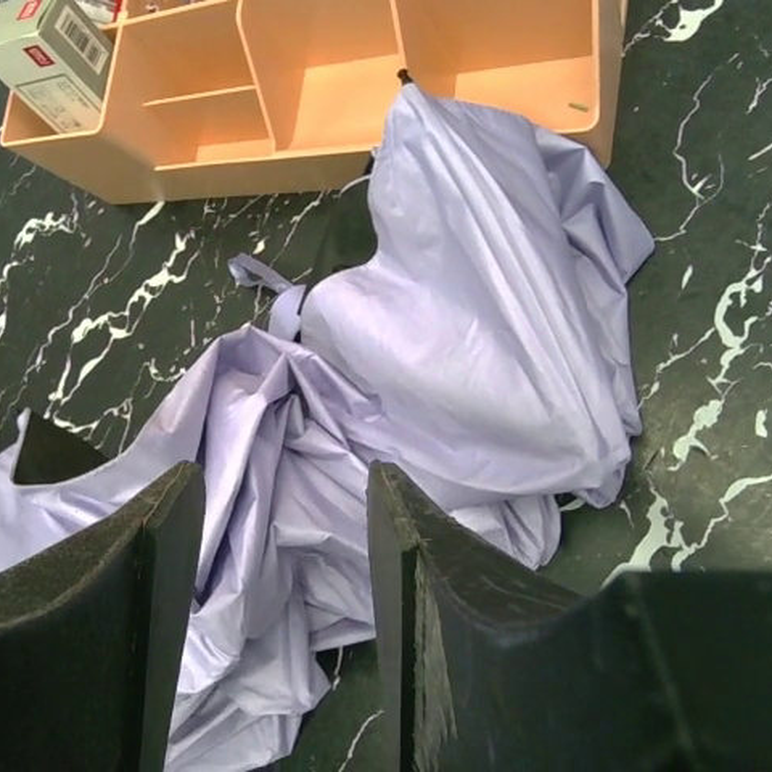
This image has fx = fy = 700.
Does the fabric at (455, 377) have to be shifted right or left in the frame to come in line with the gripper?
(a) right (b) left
(b)
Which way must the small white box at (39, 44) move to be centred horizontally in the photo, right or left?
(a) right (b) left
(a)
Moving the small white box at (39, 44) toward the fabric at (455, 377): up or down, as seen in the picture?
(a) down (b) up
(a)
